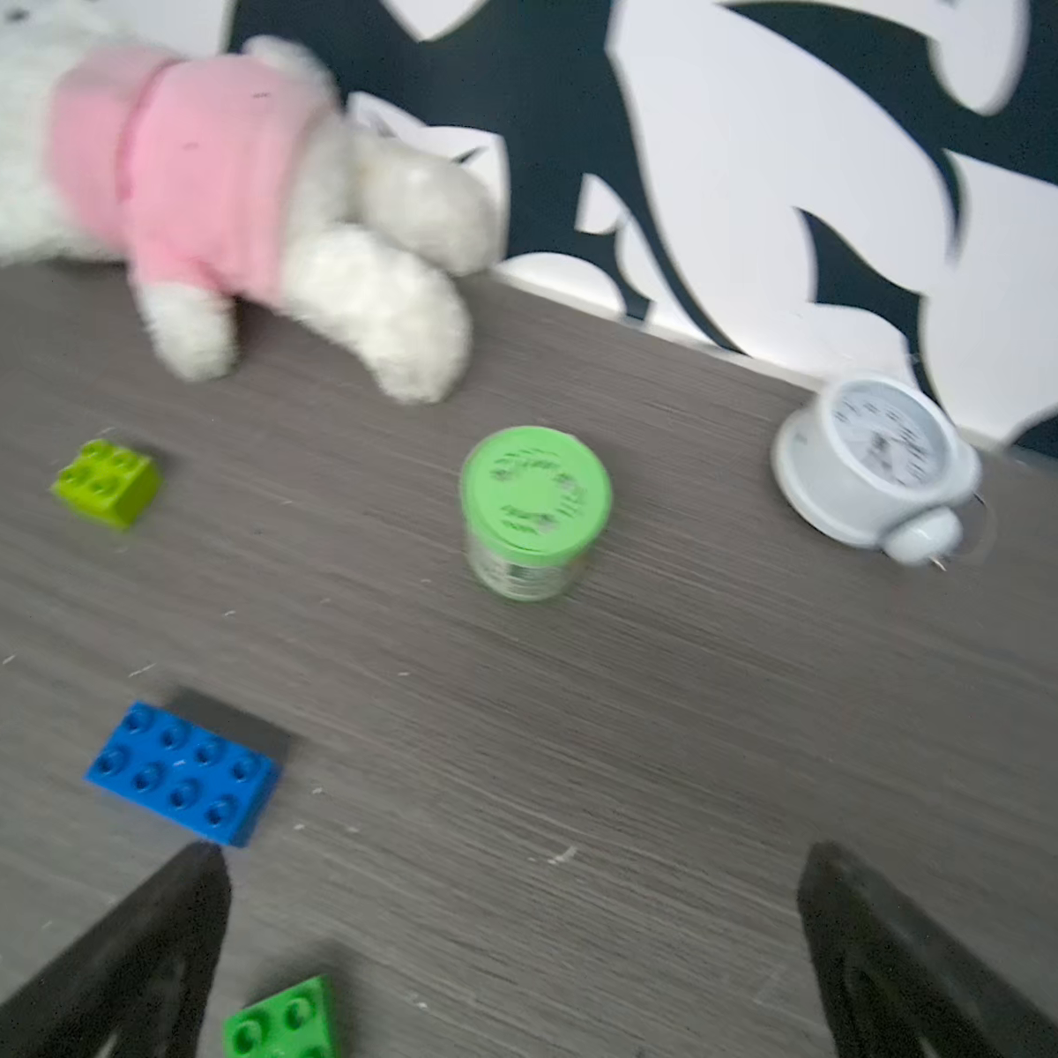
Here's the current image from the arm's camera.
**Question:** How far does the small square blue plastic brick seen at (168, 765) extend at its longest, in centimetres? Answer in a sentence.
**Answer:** That's around 6.6 cm.

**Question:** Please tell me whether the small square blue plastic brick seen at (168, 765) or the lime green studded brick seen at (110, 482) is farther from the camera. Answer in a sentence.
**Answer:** That's the lime green studded brick.

